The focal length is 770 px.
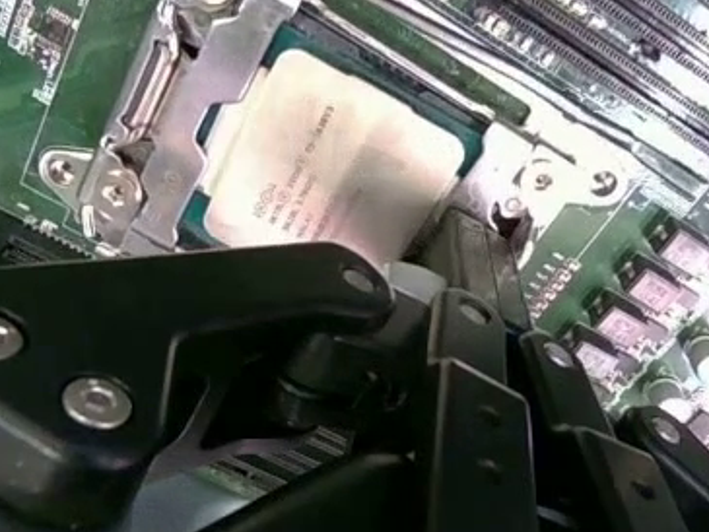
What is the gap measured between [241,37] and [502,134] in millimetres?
50

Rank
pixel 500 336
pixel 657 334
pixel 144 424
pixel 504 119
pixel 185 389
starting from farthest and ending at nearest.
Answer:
pixel 657 334
pixel 504 119
pixel 500 336
pixel 185 389
pixel 144 424

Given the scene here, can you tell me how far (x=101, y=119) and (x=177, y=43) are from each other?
0.085 feet

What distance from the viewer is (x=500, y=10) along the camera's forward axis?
139 millimetres

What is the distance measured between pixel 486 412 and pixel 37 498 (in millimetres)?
51

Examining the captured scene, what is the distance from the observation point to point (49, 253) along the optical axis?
6.62 inches

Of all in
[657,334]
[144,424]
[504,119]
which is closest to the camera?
[144,424]

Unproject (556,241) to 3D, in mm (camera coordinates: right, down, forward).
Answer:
(43, -5, 161)

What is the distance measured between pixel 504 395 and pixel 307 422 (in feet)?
0.097

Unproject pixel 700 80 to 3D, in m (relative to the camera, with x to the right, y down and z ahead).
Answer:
(0.064, -0.035, 0.140)

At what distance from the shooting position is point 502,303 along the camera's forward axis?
0.135 meters

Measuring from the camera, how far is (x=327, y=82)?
14.2cm

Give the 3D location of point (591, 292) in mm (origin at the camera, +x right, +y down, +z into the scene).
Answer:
(52, 6, 165)

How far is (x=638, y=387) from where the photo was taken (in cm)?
17.6

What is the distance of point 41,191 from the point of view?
0.167 meters

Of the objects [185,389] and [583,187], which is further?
[583,187]

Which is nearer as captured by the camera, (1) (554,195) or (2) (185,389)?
(2) (185,389)

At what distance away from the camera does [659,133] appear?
14.7 cm

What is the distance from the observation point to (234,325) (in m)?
0.095

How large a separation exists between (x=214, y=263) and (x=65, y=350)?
0.028 metres

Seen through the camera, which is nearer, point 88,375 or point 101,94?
point 88,375

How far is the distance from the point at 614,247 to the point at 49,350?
119mm

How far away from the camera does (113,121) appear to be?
15.3cm
